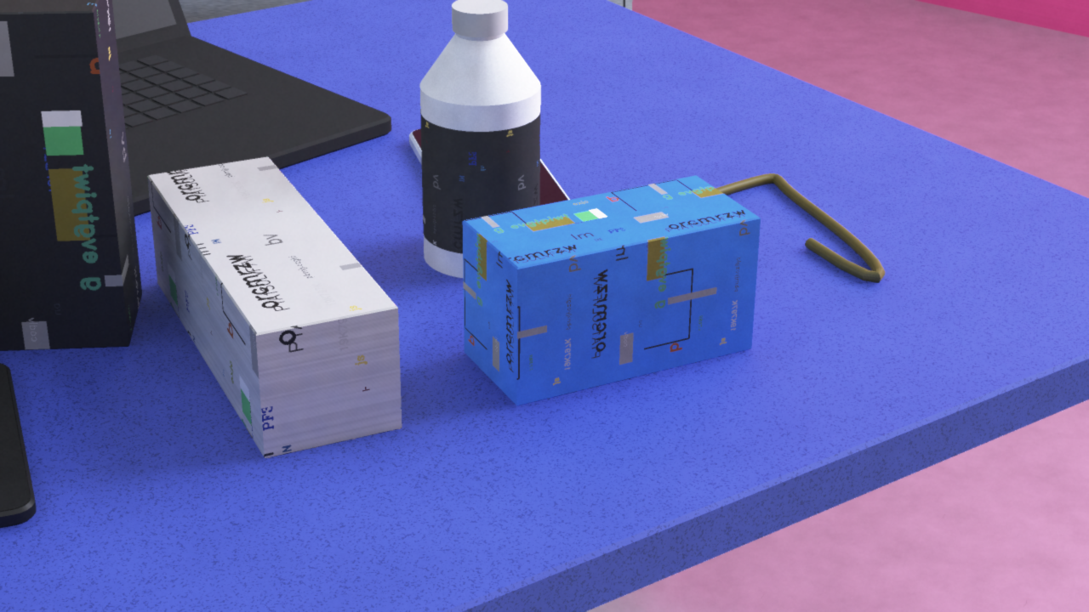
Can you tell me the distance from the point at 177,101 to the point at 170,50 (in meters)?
0.112

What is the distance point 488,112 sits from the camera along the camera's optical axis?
944 mm

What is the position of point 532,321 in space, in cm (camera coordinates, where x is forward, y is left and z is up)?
(84.5, 0.6, -0.7)

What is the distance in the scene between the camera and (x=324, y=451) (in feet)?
2.700

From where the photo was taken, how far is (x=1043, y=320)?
0.950m

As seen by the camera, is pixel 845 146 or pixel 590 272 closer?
pixel 590 272

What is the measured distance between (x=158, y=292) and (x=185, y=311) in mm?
56

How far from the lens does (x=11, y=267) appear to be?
2.909 feet

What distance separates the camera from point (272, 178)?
0.946 metres

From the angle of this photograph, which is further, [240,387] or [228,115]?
[228,115]

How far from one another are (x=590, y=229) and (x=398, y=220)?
0.221 metres

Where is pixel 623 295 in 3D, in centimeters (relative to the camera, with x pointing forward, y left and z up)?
(86.3, -3.8, 0.5)

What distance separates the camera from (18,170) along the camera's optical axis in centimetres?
86.4

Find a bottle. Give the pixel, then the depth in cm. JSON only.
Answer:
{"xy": [476, 131], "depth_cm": 94.8}

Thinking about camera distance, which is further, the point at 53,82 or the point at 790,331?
the point at 790,331

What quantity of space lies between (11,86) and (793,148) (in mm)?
528

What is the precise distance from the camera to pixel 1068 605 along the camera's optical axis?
1950 millimetres

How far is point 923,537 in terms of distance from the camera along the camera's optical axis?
2.066 meters
